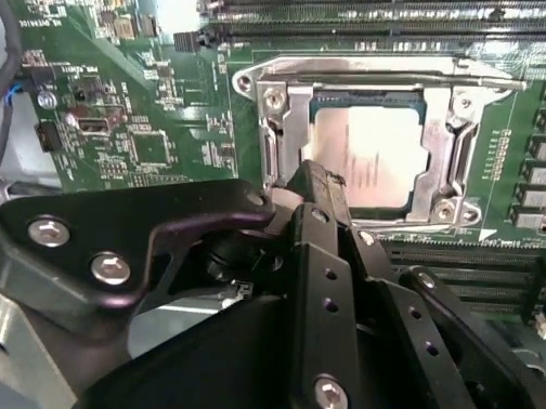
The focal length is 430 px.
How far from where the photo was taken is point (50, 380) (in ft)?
0.213

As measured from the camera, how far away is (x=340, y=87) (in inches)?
6.25

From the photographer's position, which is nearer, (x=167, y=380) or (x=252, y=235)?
(x=167, y=380)

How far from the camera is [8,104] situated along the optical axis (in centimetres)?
16.3

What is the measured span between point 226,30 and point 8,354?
0.124 m

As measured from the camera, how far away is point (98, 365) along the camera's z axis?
2.63 inches

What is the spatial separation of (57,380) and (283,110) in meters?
0.126

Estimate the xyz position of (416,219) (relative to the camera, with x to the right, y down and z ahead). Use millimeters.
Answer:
(62, 6, 182)

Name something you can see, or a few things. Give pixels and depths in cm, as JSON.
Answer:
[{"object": "metal-framed socket", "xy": [265, 128], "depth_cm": 17.2}, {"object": "small silvery-grey square cpu", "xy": [367, 159], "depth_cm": 16.9}]

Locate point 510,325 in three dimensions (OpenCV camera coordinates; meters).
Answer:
(0.121, 0.061, 0.212)

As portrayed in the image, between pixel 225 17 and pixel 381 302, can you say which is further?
pixel 225 17

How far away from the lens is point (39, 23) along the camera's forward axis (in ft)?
0.561

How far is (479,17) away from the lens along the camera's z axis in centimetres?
14.2

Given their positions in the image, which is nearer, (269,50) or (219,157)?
(269,50)

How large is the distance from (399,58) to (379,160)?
0.038 meters

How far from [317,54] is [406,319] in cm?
10.6

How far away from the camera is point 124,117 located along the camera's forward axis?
187 mm

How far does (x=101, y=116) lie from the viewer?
17.6 centimetres
